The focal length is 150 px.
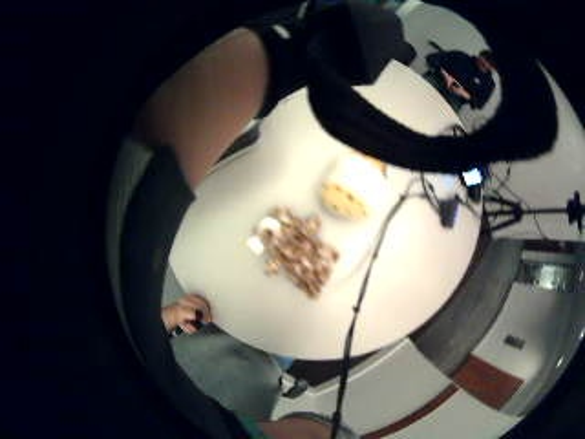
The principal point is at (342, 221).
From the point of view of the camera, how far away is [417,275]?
336 mm

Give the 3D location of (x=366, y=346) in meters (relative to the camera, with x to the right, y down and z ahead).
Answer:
(0.063, 0.334, 0.304)

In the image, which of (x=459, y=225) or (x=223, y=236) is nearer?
(x=223, y=236)

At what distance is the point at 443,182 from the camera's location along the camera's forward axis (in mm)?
375

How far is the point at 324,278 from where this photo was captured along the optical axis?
257mm

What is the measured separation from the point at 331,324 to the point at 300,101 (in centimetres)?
54.6

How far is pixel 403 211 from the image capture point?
1.110 feet

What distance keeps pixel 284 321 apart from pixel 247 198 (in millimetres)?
277

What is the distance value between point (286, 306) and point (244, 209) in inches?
8.71

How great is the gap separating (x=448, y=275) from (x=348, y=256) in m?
0.322

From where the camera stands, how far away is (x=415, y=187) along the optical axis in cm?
34.5

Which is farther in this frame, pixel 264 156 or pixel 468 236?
pixel 468 236

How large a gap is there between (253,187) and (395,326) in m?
0.481

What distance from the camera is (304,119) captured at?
0.290m

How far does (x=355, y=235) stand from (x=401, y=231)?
0.112 metres

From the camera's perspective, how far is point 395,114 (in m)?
0.345

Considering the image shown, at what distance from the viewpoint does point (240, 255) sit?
10.09 inches

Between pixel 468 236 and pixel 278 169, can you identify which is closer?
pixel 278 169

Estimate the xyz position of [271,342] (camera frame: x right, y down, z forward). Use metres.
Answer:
(-0.176, 0.299, 0.258)

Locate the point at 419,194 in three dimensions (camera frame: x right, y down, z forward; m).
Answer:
(0.194, -0.067, 0.344)

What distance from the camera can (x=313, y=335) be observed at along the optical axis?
28.0 cm
